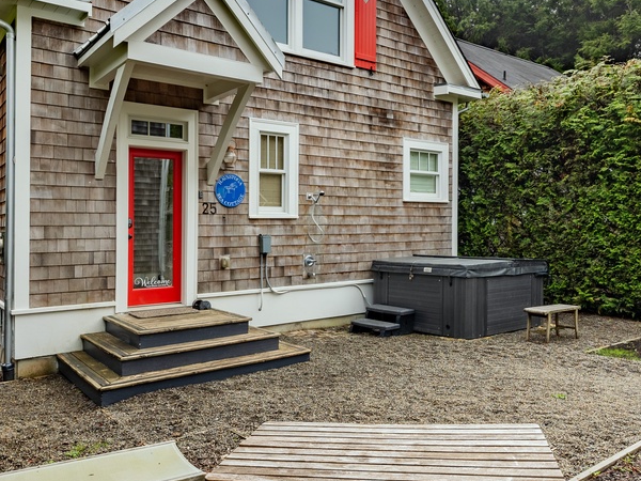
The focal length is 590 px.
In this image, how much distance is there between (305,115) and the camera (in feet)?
28.3

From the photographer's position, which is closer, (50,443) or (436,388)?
(50,443)

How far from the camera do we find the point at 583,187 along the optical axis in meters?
9.63

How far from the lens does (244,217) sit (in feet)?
26.3

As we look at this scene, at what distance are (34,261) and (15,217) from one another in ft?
1.64

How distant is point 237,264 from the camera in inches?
314

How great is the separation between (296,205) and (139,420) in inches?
169

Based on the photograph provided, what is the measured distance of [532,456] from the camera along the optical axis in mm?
2208

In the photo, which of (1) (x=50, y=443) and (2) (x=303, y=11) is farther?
(2) (x=303, y=11)

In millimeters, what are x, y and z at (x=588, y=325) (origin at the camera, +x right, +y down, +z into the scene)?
(4196, 1326, 8969)

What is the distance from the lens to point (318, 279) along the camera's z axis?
29.0ft

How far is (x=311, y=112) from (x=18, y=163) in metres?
3.97

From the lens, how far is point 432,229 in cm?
1037

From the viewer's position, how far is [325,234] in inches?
349

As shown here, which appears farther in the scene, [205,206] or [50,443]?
[205,206]

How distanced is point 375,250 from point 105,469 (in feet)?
22.4

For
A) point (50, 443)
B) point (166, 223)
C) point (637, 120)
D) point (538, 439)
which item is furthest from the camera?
point (637, 120)

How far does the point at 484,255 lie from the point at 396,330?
10.1 ft

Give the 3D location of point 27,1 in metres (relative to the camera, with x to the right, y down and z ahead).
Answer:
(-3.06, -2.50, 6.33)

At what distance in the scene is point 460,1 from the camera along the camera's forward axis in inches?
1294

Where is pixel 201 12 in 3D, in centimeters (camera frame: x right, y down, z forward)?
(-123, -239, 623)

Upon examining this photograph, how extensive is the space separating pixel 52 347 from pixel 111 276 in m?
0.99

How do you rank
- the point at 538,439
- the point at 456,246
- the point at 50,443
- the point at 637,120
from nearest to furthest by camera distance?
the point at 538,439
the point at 50,443
the point at 637,120
the point at 456,246
